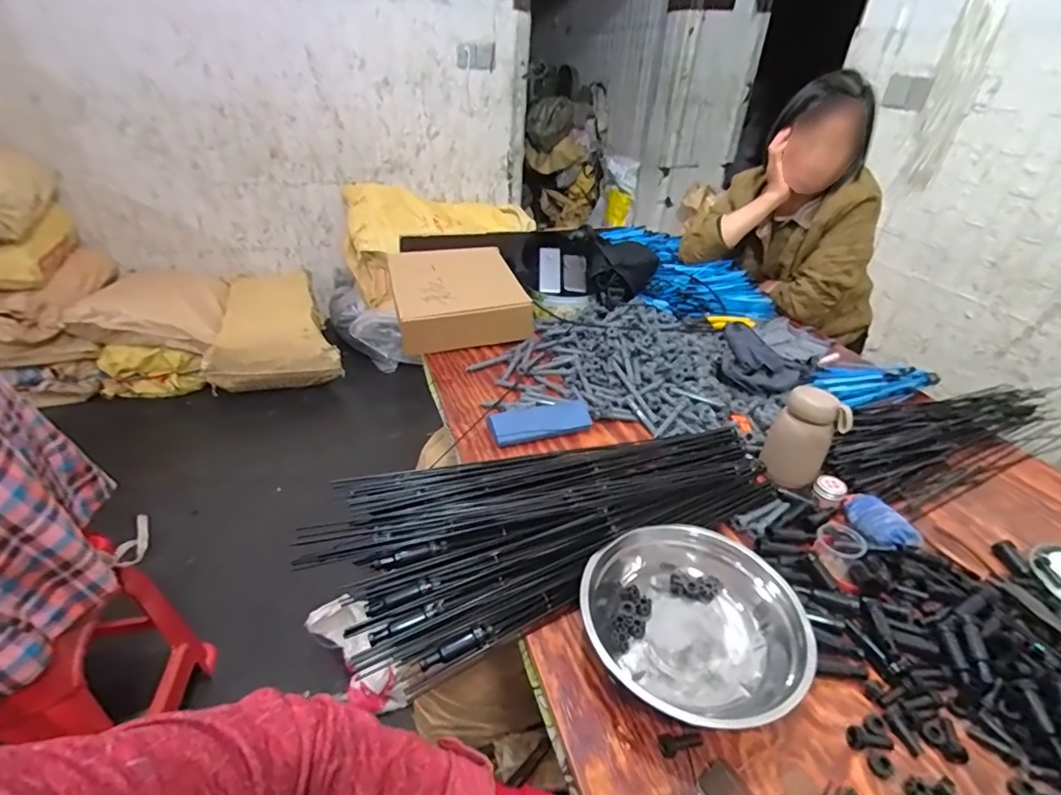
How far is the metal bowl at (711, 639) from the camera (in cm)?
53.8
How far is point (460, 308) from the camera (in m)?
1.106
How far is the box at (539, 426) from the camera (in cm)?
84.9
